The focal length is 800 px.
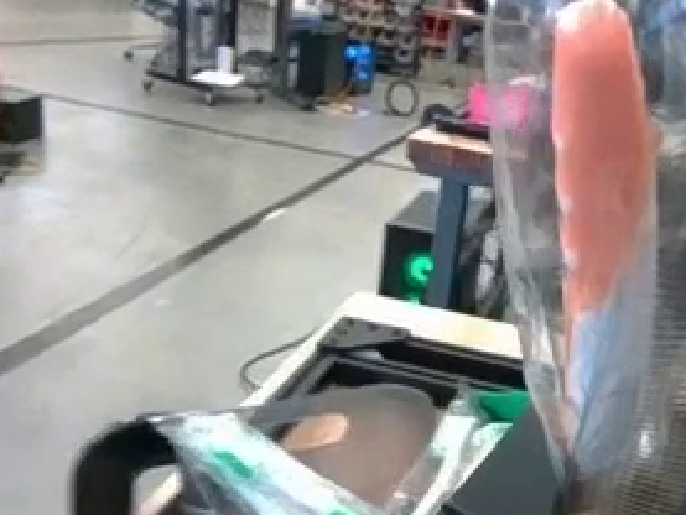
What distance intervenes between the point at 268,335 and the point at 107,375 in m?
0.520

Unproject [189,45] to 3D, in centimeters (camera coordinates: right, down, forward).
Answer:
(-102.8, -147.6, 613.5)

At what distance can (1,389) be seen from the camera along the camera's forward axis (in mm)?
2292

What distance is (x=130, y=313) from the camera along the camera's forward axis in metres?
2.807

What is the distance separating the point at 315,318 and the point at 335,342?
223.0 centimetres

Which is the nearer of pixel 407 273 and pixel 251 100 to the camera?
pixel 407 273

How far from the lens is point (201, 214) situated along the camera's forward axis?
3.882m

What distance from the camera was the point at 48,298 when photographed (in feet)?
9.400

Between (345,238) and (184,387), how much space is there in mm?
1519

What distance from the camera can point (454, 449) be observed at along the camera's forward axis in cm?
42.1

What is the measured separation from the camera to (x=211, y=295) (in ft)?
9.806

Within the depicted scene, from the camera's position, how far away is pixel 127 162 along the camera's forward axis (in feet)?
14.912

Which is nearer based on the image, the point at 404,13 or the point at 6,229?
the point at 6,229

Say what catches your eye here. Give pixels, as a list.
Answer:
- orange toothbrush (598, 144)

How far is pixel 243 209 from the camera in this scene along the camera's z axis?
13.079ft

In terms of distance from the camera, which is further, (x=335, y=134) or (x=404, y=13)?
(x=404, y=13)

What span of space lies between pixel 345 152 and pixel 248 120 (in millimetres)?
801

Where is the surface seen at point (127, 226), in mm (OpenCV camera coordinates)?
(-857, -117, 3586)
